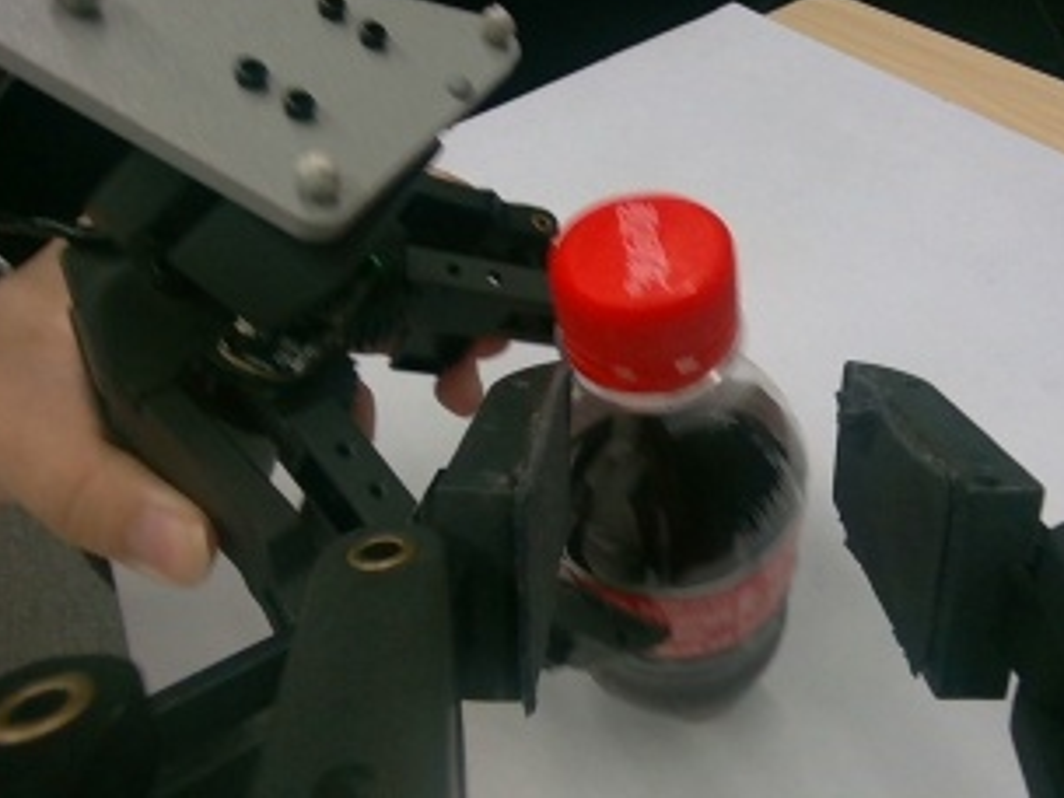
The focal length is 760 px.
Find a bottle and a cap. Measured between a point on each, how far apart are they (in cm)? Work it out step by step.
Bottle: at (680, 467), depth ≈ 13.7 cm
Cap: at (645, 288), depth ≈ 11.8 cm
Offset across the image ≈ 3.1 cm
Depth offset = 13.7 - 11.8 = 1.9 cm
Total distance = sqrt(offset across the image^2 + depth offset^2) = sqrt(3.1^2 + 1.9^2) = 3.6 cm
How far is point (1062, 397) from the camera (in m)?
0.307
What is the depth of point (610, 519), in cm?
14.2
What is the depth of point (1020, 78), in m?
0.499
